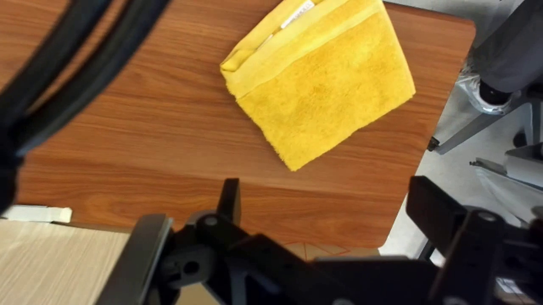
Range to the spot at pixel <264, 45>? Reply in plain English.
In camera coordinates, the spot at pixel <264, 45> has a depth of 338 mm.
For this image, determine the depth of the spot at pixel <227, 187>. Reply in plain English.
Along the camera's viewing axis, the spot at pixel <227, 187> is 151 mm out.
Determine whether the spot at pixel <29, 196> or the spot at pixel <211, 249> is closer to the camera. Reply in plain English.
From the camera's viewpoint, the closer of the spot at pixel <29, 196> and the spot at pixel <211, 249> is the spot at pixel <211, 249>.
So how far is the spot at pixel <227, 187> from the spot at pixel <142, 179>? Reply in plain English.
The direct distance between the spot at pixel <227, 187> and the spot at pixel <142, 179> works out to 312 mm.
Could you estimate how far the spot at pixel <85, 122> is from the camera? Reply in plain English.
The spot at pixel <85, 122> has a depth from the camera of 383 mm.
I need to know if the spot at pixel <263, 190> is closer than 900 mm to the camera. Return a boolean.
true
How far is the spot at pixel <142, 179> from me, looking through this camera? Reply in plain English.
The range from the camera to the spot at pixel <142, 179> is 422 mm.
